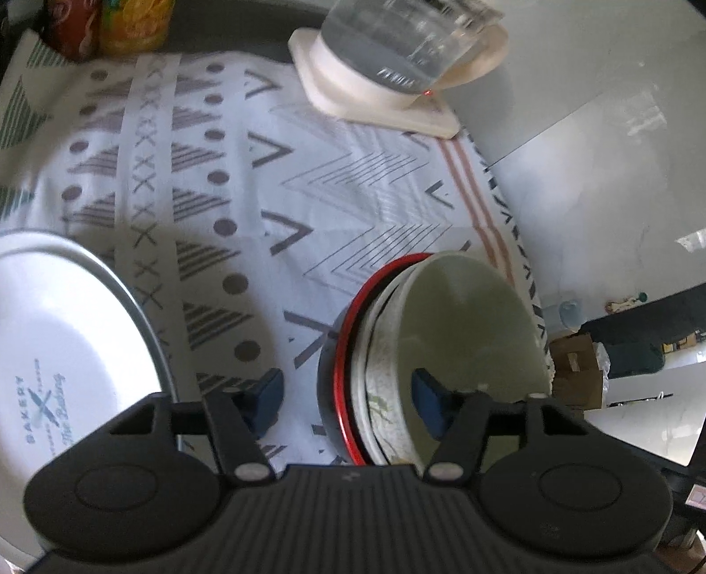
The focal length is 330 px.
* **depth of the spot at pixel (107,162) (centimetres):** 20
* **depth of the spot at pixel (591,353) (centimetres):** 115
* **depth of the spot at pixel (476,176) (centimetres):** 44
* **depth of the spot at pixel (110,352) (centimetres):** 16
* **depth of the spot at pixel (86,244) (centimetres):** 18
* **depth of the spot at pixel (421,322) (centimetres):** 21
